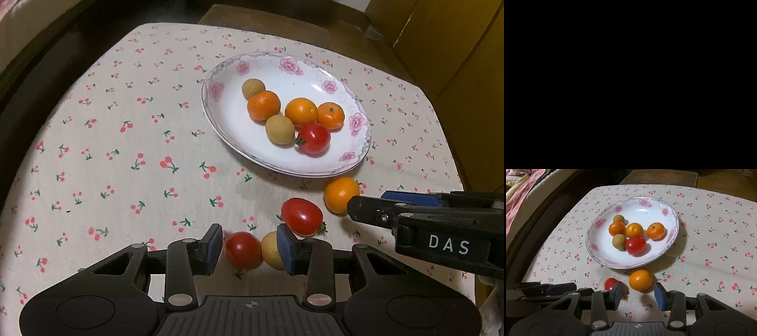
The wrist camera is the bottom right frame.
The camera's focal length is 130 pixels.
Operator: How much is the width of the orange @ (640, 280), in cm? Leave out the unit.
Robot: 3.6
Operator: Checking: how far is the orange @ (640, 280) from my camera right now, in cm? Leave out the unit.
Robot: 19.0
